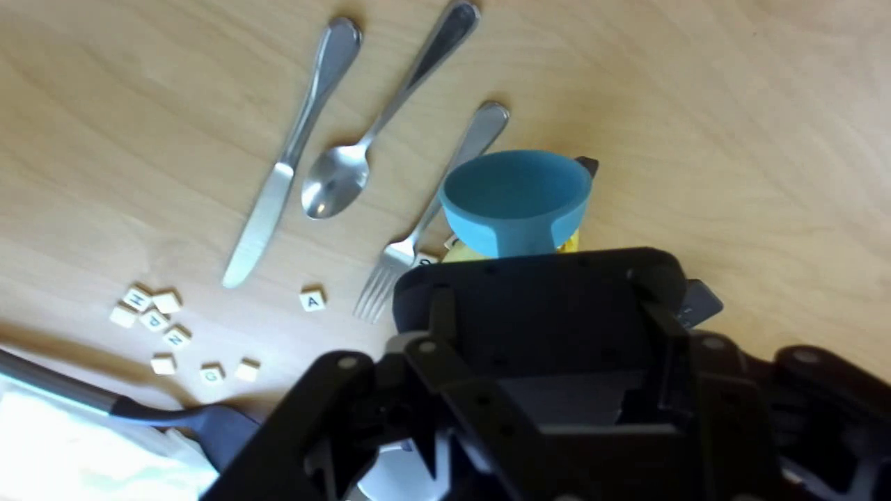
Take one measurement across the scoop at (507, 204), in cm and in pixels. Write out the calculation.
True size ≈ 6.1 cm
Endpoints: (442, 209), (589, 198)
Apparent size = √((589 - 442)² + (209 - 198)²) = 147 px
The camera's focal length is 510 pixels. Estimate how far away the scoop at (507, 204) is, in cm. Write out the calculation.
Distance = focal length × true size / apparent size = 510 × 6.1 / 147 = 21.2 cm
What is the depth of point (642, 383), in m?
0.139
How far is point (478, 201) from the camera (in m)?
0.219
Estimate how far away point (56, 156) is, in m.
0.392
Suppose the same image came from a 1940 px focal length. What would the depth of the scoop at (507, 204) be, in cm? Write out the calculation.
Distance = focal length × true size / apparent size = 1940 × 6.1 / 147 = 80.5 cm
